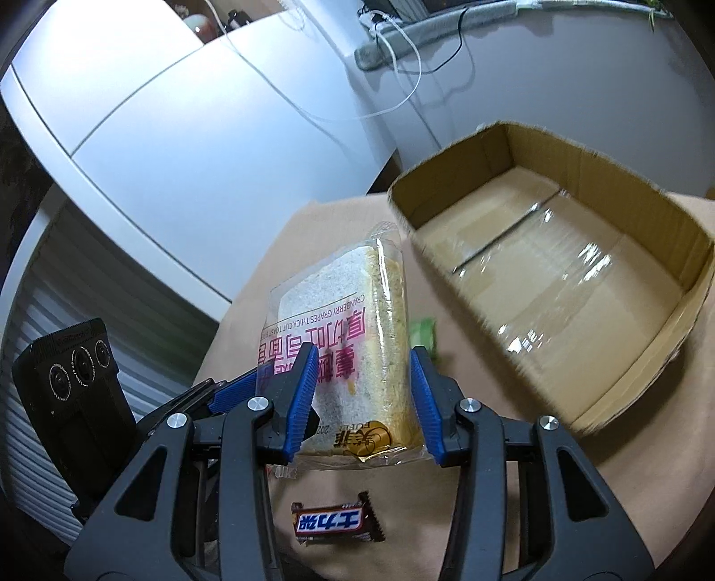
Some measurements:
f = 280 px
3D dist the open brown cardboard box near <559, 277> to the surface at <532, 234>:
0.053 metres.
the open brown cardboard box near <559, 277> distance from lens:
0.178 metres.
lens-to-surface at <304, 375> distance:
0.093 metres.
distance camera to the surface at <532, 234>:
0.213 metres.
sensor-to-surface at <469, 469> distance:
0.051 metres.
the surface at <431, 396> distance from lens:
0.081 metres.
